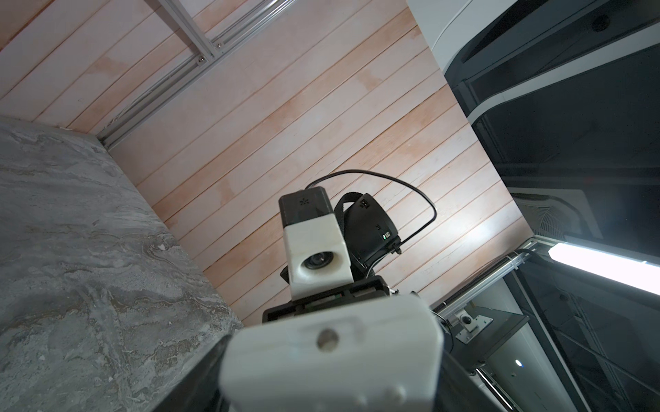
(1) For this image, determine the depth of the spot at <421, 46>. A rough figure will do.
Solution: The depth is 71 cm.
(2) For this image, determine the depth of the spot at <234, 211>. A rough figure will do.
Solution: The depth is 73 cm.
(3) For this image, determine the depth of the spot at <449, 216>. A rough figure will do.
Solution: The depth is 78 cm.
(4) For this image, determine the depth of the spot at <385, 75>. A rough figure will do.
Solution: The depth is 71 cm.
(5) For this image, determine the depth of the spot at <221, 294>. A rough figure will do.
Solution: The depth is 76 cm.
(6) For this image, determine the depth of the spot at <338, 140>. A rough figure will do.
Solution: The depth is 73 cm.
